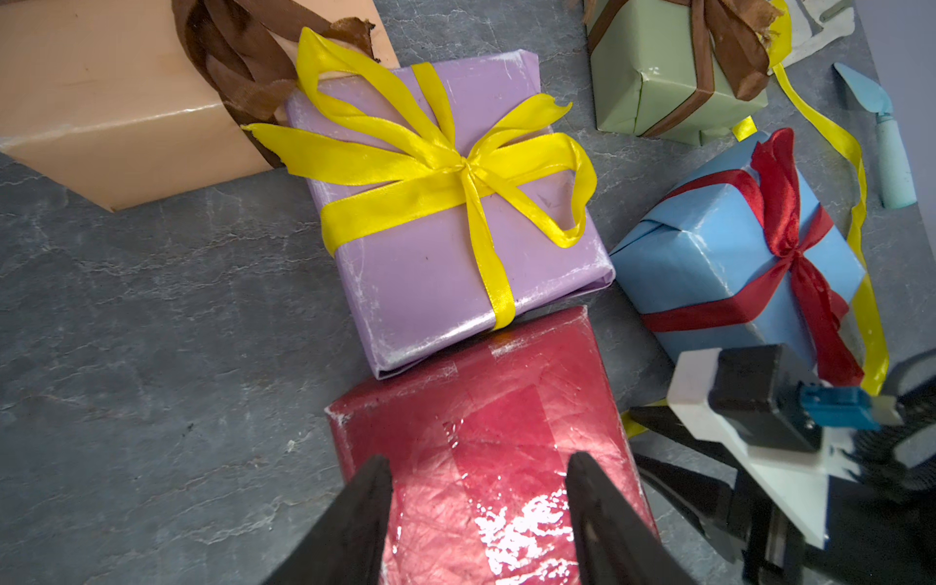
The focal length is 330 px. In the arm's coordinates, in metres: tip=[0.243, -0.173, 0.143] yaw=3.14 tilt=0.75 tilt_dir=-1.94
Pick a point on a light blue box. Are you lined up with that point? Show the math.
Light blue box: at (693, 252)
Going straight down, the gripper lands at: (434, 437)
Gap right in the image ≈ 0.165 m
Gap up in the image ≈ 0.093 m
Image right, in the arm's axes = (cos(yaw), sin(yaw)) = (cos(3.14), sin(3.14)) = (-1.000, 0.002)
Image up, in the arm's axes = (-sin(yaw), cos(yaw)) = (-0.002, -1.000)
Move = gap right · image right + gap up · image up = 0.165 · (-1.000, 0.002) + 0.093 · (-0.002, -1.000) = (-0.165, -0.093) m
Goal = tip + move = (0.243, -0.173) + (-0.165, -0.093) = (0.078, -0.266) m
Length of the move = √((-0.165)² + (-0.093)²) = 0.189 m
Lined up (within 0.02 m)? 0.189 ≥ 0.02, so no
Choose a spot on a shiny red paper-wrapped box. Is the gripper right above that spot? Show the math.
Shiny red paper-wrapped box: at (479, 423)
Going straight down, the gripper lands at: (434, 437)
Gap right in the image ≈ 0.021 m
Gap up in the image ≈ 0.005 m
Image right, in the arm's axes = (cos(yaw), sin(yaw)) = (cos(3.14), sin(3.14)) = (-1.000, 0.002)
Image up, in the arm's axes = (-sin(yaw), cos(yaw)) = (-0.002, -1.000)
Move = gap right · image right + gap up · image up = 0.021 · (-1.000, 0.002) + 0.005 · (-0.002, -1.000) = (-0.021, -0.005) m
Goal = tip + move = (0.243, -0.173) + (-0.021, -0.005) = (0.222, -0.178) m
Length of the move = √((-0.021)² + (-0.005)²) = 0.022 m
Lined up (within 0.02 m)? 0.022 ≥ 0.02, so no
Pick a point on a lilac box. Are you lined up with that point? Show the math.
Lilac box: at (414, 289)
Going straight down, the gripper lands at: (434, 437)
Gap right in the image ≈ -0.011 m
Gap up in the image ≈ 0.061 m
Image right, in the arm's axes = (cos(yaw), sin(yaw)) = (cos(3.14), sin(3.14)) = (-1.000, 0.002)
Image up, in the arm's axes = (-sin(yaw), cos(yaw)) = (-0.002, -1.000)
Move = gap right · image right + gap up · image up = -0.011 · (-1.000, 0.002) + 0.061 · (-0.002, -1.000) = (0.011, -0.061) m
Goal = tip + move = (0.243, -0.173) + (0.011, -0.061) = (0.254, -0.234) m
Length of the move = √(0.011² + (-0.061)²) = 0.062 m
Lined up (within 0.02 m)? 0.062 ≥ 0.02, so no
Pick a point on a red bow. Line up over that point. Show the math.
Red bow: at (771, 198)
Going straight down, the gripper lands at: (434, 437)
Gap right in the image ≈ 0.223 m
Gap up in the image ≈ 0.130 m
Image right, in the arm's axes = (cos(yaw), sin(yaw)) = (cos(3.14), sin(3.14)) = (-1.000, 0.002)
Image up, in the arm's axes = (-sin(yaw), cos(yaw)) = (-0.002, -1.000)
Move = gap right · image right + gap up · image up = 0.223 · (-1.000, 0.002) + 0.130 · (-0.002, -1.000) = (-0.223, -0.130) m
Goal = tip + move = (0.243, -0.173) + (-0.223, -0.130) = (0.020, -0.303) m
Length of the move = √((-0.223)² + (-0.130)²) = 0.258 m
Lined up before moving (within 0.02 m)? 0.258 ≥ 0.02, so no
